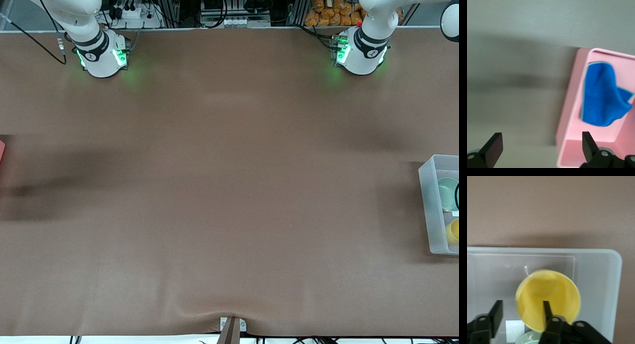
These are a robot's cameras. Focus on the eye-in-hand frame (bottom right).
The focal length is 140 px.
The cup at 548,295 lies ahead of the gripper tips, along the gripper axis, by 6 centimeters.
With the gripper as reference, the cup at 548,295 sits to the right.
